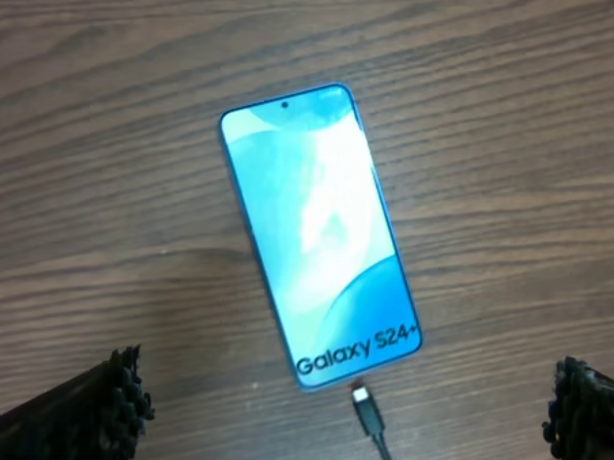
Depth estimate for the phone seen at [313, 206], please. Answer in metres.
Approximately 0.243 m
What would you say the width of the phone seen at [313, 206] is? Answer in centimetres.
Approximately 7.5 cm
